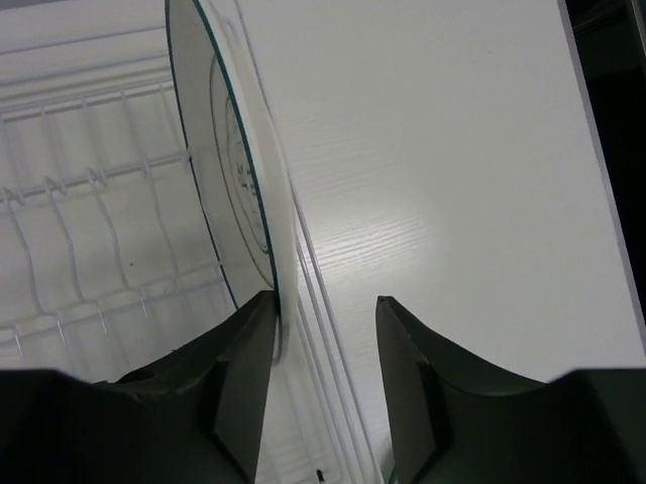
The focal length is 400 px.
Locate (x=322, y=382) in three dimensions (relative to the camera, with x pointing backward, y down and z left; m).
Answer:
(-0.356, 0.122, 0.007)

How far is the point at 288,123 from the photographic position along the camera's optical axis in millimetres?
363

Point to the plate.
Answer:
(227, 151)

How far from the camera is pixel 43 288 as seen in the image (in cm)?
31.7

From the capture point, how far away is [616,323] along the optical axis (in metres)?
0.421

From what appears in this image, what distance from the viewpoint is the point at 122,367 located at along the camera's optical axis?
1.064 ft

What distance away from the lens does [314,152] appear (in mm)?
367

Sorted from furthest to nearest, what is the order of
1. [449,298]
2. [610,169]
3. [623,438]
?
[610,169] → [449,298] → [623,438]

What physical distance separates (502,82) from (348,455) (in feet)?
1.310

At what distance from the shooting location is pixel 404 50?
0.391 meters

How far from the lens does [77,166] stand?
0.327 meters

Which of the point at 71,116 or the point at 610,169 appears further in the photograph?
the point at 610,169

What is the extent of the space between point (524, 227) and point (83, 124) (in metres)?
0.422

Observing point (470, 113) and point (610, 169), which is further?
point (610, 169)

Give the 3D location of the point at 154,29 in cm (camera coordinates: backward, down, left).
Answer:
(-34.5, -19.1, 15.4)

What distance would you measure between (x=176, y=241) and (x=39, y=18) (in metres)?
0.216

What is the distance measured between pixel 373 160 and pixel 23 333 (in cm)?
32.9

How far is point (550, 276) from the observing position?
408mm
